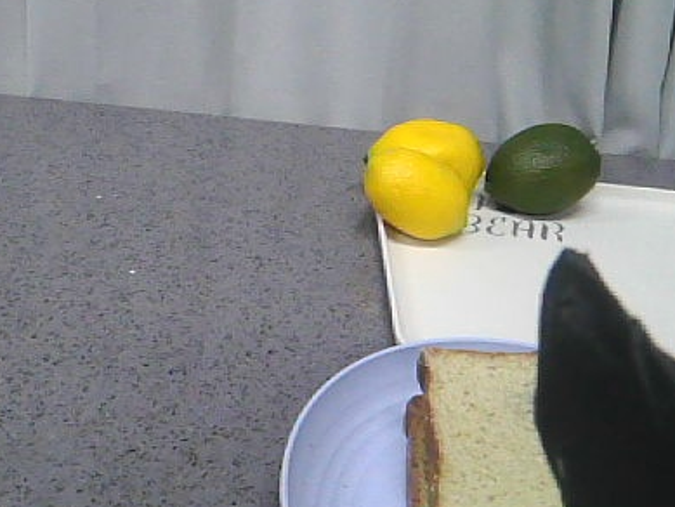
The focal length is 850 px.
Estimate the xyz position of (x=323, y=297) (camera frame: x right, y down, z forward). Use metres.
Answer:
(-0.009, 0.027, 0.533)

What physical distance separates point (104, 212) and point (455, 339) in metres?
0.271

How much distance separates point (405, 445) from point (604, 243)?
29.7 cm

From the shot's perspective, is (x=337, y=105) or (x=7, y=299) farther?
(x=337, y=105)

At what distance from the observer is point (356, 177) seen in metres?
0.691

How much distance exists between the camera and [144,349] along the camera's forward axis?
467 mm

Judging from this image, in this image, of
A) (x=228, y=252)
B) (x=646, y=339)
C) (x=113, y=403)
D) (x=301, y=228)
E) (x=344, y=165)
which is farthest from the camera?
(x=344, y=165)

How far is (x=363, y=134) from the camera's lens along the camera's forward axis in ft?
2.542

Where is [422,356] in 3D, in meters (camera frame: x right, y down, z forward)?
(0.041, 0.050, 0.427)

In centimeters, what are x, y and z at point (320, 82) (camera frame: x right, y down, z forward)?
(-1.5, -15.5, 76.1)

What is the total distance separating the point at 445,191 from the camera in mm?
579

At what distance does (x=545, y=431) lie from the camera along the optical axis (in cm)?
10.7

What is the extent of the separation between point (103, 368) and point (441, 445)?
0.596 ft

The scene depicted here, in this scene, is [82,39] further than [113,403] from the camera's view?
Yes

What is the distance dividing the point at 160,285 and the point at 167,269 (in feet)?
0.061

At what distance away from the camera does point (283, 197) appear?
644 mm

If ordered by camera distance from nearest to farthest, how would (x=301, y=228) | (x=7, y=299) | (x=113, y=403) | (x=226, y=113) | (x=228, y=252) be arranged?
(x=113, y=403) → (x=7, y=299) → (x=228, y=252) → (x=301, y=228) → (x=226, y=113)

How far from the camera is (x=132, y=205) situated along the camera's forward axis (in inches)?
23.79

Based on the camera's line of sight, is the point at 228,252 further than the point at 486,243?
No

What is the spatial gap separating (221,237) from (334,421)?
21.1 cm

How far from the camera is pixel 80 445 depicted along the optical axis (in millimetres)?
401

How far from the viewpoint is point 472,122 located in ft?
2.573
